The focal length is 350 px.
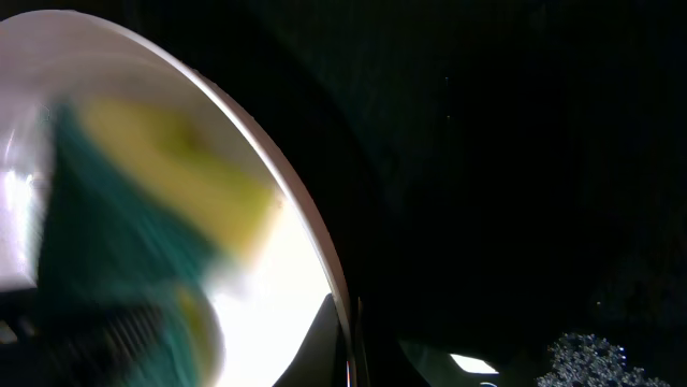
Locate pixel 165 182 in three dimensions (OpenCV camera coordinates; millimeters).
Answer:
(-62, -4, 124)

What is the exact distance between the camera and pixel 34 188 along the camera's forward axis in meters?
0.16

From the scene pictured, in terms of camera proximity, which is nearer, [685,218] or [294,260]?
[685,218]

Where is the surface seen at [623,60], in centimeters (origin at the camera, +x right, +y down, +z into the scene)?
(5.4, -2.5, 6.6)

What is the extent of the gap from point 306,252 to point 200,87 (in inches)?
2.30

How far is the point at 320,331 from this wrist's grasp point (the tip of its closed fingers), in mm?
26

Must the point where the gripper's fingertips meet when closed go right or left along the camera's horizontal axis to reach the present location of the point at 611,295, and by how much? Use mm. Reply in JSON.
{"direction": "right", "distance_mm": 59}

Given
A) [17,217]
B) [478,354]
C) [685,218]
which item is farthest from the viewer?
[17,217]

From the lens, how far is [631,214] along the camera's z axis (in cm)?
7.1

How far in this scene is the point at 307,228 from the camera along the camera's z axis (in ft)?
0.33

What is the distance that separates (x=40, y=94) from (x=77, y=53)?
1.30 inches

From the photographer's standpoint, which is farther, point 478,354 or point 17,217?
point 17,217

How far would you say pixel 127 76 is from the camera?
119 millimetres

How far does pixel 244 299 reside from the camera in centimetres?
11.9

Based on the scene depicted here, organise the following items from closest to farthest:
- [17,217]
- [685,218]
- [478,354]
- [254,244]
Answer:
[685,218]
[478,354]
[254,244]
[17,217]

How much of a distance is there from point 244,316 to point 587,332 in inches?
3.93

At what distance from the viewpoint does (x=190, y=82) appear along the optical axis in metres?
0.11

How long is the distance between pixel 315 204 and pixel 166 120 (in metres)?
0.06

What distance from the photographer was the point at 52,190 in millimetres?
153

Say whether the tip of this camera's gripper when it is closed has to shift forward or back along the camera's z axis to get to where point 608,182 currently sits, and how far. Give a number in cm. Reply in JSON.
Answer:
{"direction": "back", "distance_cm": 2.4}

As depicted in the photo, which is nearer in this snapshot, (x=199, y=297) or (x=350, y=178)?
(x=350, y=178)

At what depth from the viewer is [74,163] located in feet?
0.47

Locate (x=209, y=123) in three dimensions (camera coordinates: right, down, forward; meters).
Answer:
(-0.041, -0.021, 0.108)

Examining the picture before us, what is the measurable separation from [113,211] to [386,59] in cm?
12.6

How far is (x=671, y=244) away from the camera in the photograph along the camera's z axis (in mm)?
69

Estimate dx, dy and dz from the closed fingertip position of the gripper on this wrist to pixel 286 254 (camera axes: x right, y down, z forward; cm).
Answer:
(-1.7, -1.6, 1.3)

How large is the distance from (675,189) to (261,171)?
0.10 metres
